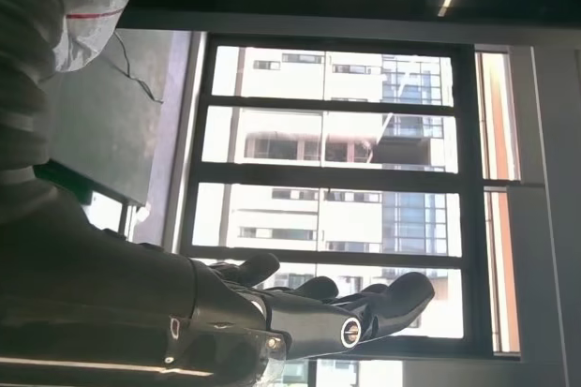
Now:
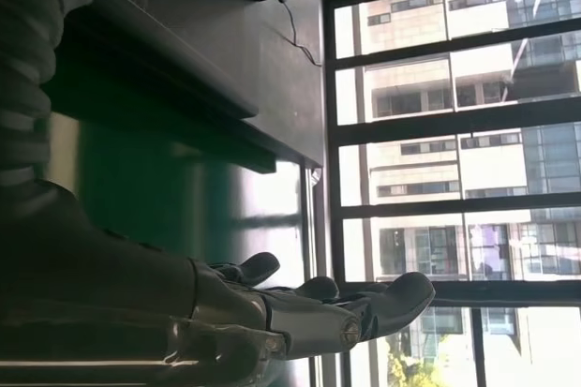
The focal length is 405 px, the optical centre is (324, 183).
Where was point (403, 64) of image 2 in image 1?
[279, 112]
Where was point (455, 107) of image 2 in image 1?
[323, 162]
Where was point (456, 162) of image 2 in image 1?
[316, 214]
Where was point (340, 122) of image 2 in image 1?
[205, 158]
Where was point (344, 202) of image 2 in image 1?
[196, 241]
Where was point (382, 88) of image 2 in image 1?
[260, 131]
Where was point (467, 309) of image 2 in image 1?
[309, 361]
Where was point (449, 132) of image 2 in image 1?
[312, 185]
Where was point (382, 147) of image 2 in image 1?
[251, 189]
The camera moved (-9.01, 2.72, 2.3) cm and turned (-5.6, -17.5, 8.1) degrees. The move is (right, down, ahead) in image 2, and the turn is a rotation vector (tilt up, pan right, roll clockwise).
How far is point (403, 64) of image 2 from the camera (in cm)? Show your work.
Same point in image 1: (279, 112)
Lens distortion: small
With the camera's turn undone = (279, 112) rotated by (5.6, 17.5, -8.1) degrees = (391, 68)
Shift in x = 391 − 403 = -12 px
Pixels from centre = 391 − 324 = 67 px
Depth = (focal length × move right − pixels from centre × move ahead) / shift = (405 × (-9.01) − 67 × 2.3) / (-12) = (-3649.05 − 154.1) / (-12) = -3803.15 / (-12) = 316.9 cm
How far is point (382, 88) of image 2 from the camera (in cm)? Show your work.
Same point in image 1: (260, 131)
Lens distortion: small
With the camera's turn undone = (260, 131) rotated by (5.6, 17.5, -8.1) degrees = (375, 91)
Shift in x = 375 − 382 = -7 px, too small to triangulate
Depth by eye ≈ 319.4 cm
